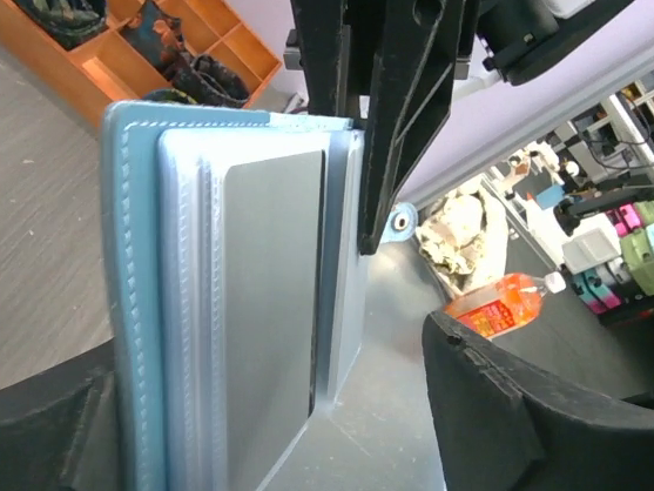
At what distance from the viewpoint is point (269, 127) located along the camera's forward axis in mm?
118

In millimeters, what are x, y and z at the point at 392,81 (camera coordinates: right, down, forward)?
(21, -52, 163)

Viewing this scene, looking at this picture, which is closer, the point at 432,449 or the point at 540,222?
the point at 432,449

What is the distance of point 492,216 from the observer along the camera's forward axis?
1013 mm

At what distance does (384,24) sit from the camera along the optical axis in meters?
0.159

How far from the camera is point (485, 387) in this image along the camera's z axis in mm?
94

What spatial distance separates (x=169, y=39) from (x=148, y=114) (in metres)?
0.583

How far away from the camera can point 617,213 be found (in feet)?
14.166

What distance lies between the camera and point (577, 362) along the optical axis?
3.655 m

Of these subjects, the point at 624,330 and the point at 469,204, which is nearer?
the point at 469,204

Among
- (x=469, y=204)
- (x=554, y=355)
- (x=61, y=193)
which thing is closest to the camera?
(x=61, y=193)

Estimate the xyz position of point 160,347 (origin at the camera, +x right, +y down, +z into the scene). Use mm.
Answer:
(-31, 19, 92)

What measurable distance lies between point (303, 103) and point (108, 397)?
2.790 feet

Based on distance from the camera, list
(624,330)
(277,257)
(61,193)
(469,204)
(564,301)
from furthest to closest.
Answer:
(624,330), (564,301), (469,204), (61,193), (277,257)

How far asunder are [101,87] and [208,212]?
50.0 cm

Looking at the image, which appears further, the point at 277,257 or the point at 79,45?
the point at 79,45

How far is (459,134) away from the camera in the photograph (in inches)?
34.42

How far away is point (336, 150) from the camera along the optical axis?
0.156 metres

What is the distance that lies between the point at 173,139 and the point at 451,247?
35.91 inches

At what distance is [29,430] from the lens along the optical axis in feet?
0.212

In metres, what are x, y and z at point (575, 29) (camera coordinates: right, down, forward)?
(0.223, -0.194, 0.462)

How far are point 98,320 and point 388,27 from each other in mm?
394

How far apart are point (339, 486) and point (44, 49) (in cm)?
55.8
